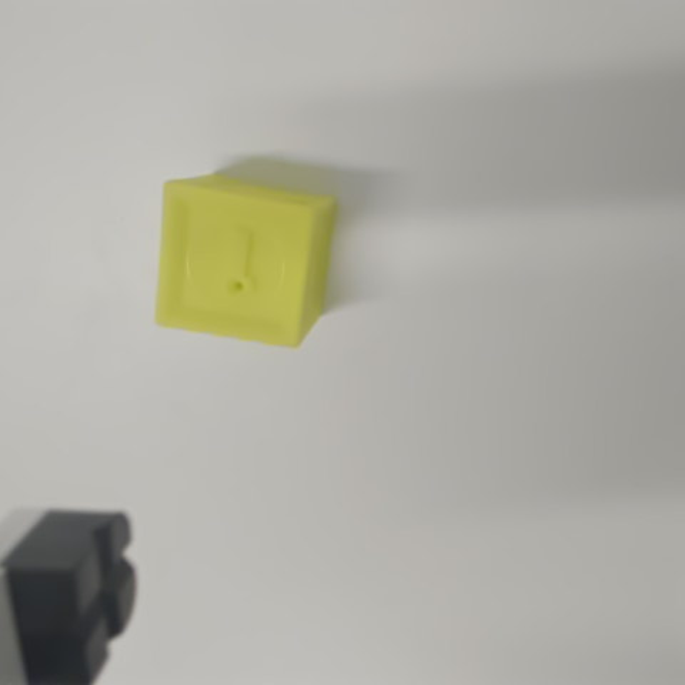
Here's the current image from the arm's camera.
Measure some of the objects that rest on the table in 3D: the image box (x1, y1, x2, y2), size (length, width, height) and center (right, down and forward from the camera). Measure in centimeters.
yellow cube block: [157, 176, 337, 347]; [5.8, 5.6, 5.1]; [-3.5, -3.6, 29.9] cm

